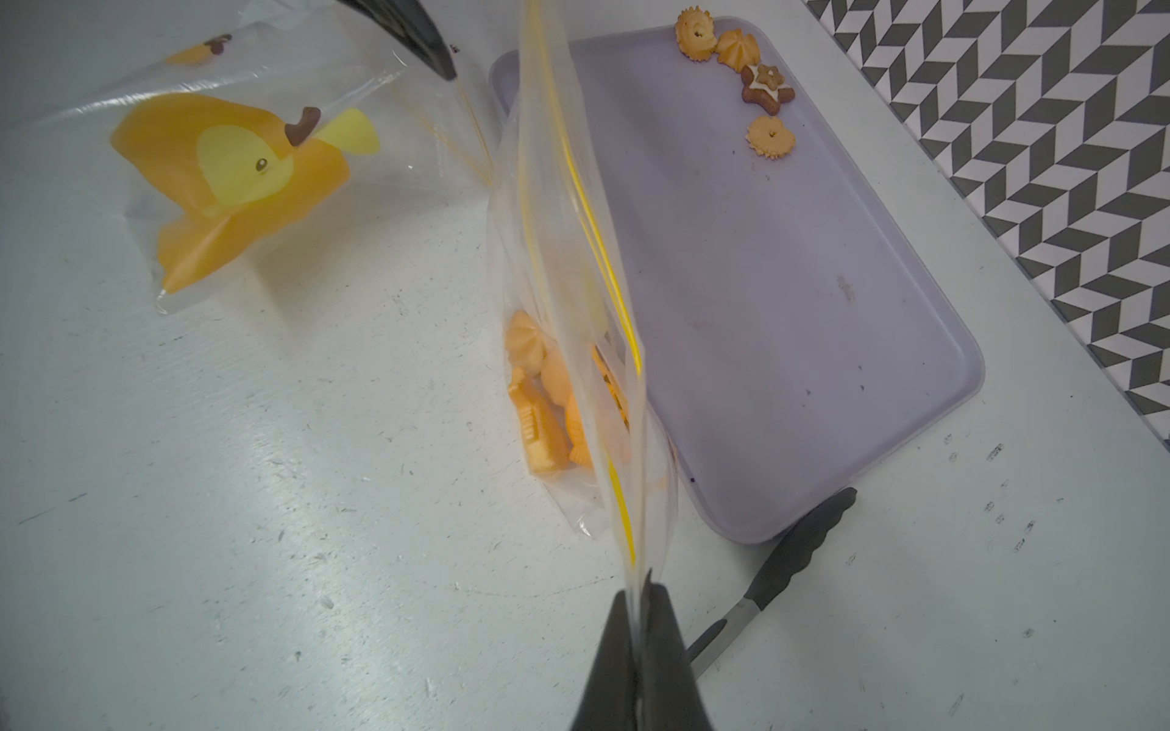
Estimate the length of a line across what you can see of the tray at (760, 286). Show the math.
Physical span ~ 42.5 cm
Edge pixels: (574, 40), (866, 468)
Span in the image = sqrt((866 - 574)**2 + (468 - 40)**2) = 518 px
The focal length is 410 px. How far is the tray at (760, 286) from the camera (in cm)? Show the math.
Depth = focal length * physical span / span in the image = 410 * 42.5 / 518 = 33.6 cm
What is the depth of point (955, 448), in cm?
32.8
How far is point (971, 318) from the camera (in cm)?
37.7
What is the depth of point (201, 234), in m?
0.205
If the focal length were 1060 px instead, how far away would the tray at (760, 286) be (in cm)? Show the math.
Depth = focal length * physical span / span in the image = 1060 * 42.5 / 518 = 87.0 cm
